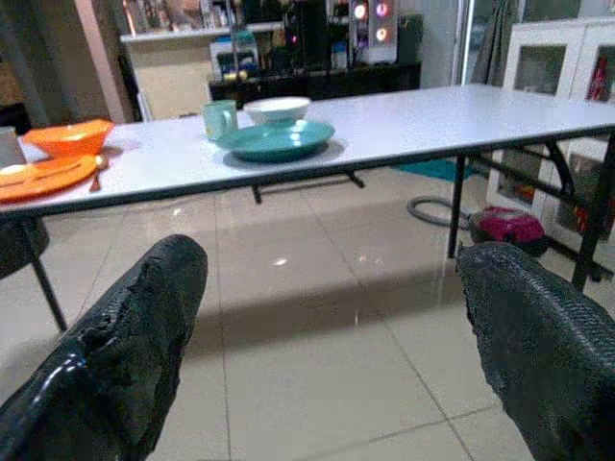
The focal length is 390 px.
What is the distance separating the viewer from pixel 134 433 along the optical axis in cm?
6.6

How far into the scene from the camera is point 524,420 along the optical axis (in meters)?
0.08

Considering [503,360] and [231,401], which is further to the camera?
[231,401]

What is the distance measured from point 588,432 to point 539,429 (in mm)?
13

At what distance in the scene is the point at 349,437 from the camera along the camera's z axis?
0.87 m

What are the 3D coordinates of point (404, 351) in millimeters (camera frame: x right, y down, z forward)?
(270, 342, 1069)

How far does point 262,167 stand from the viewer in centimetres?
62.9

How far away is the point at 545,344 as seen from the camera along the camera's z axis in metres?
0.07

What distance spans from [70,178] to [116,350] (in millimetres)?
709

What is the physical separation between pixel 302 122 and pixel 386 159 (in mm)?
211

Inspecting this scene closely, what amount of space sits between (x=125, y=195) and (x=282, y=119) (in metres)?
0.35

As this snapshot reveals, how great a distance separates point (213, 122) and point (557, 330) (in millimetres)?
790

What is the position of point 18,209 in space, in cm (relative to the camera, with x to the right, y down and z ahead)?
(-43.3, -2.6, 58.6)

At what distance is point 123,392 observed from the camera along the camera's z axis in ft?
0.20

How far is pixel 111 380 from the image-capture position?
0.197 feet

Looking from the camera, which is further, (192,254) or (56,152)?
(56,152)

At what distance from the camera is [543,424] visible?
0.07 metres

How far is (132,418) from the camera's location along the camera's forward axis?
65mm

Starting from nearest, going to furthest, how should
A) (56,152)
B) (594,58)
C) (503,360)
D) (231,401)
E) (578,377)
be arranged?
(578,377), (503,360), (56,152), (231,401), (594,58)

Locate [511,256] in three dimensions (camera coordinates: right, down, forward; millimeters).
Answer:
(44, 6, 82)

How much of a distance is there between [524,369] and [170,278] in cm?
7.2

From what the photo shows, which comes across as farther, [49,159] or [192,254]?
[49,159]

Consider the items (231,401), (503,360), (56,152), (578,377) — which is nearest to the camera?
(578,377)
